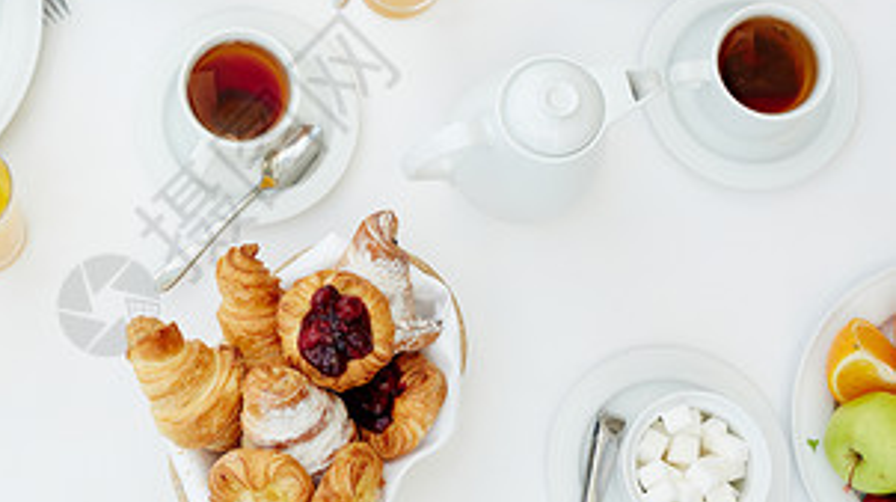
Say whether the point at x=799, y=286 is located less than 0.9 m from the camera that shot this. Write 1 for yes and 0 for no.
0
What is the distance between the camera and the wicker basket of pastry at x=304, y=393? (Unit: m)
1.053
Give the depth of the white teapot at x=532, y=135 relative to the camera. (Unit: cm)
110.0
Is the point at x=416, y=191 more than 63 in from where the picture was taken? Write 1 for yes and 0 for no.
0
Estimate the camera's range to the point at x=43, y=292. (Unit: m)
1.213
